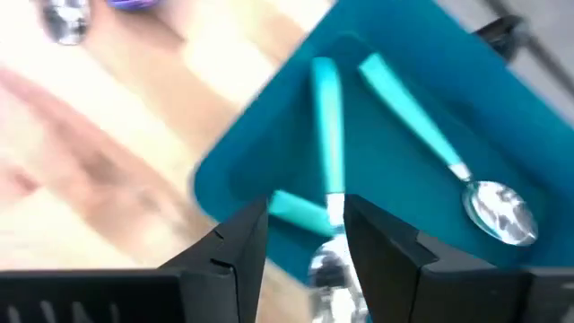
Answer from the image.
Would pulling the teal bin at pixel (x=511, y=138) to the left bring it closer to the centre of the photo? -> Yes
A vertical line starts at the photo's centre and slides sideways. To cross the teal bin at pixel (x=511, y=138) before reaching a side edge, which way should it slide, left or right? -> Right
